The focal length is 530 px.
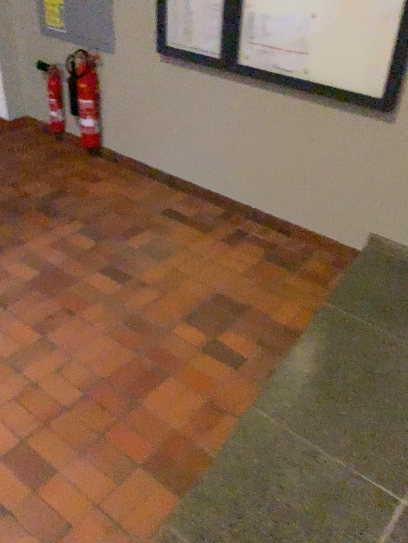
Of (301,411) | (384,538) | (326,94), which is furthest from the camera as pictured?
(326,94)

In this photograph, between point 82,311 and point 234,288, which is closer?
point 82,311

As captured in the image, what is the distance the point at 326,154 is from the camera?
2914 mm

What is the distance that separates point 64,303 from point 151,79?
1.71 m

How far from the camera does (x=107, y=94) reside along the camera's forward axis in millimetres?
3800

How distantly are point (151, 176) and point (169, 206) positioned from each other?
1.48 feet

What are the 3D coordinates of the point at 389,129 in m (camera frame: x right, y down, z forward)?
(0.91, -0.70, 2.63)

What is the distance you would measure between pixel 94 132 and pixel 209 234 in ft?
4.48

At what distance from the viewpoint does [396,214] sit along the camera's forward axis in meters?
2.79

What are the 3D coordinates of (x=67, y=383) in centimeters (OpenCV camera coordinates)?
(-57, 47, 221)

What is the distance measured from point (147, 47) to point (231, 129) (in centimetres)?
80

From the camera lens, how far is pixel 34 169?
12.6 feet

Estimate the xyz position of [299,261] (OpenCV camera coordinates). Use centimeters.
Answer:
(53, -6, 300)

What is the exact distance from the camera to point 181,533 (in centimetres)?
155

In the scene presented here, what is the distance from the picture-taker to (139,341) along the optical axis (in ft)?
7.98

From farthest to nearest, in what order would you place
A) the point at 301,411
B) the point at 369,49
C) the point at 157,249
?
1. the point at 157,249
2. the point at 369,49
3. the point at 301,411

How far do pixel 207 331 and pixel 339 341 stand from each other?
606mm

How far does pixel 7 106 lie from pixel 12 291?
2323mm

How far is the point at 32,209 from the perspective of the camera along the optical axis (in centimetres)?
338

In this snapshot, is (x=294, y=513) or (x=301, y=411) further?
(x=301, y=411)

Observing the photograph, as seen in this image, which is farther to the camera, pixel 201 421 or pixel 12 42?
pixel 12 42

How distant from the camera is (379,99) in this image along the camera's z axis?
2596 mm

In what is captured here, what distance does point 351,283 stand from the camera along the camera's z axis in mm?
2619
